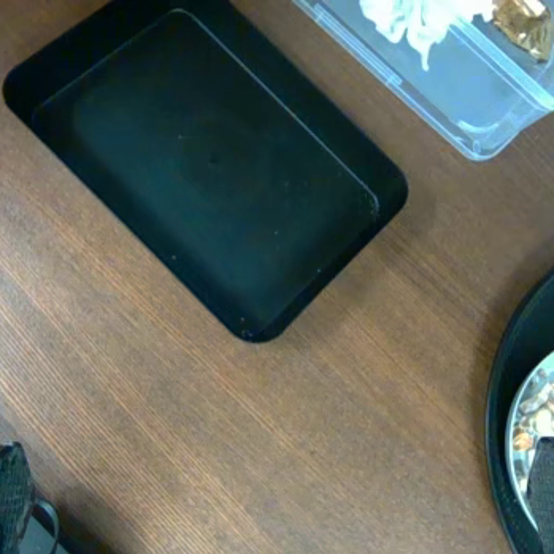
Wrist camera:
To be level with the black tray at <250, 184>, the gripper must still advance 34.3 cm.
The left-right offset of the black tray at <250, 184> with respect to the end effector is 2.9 cm to the left.
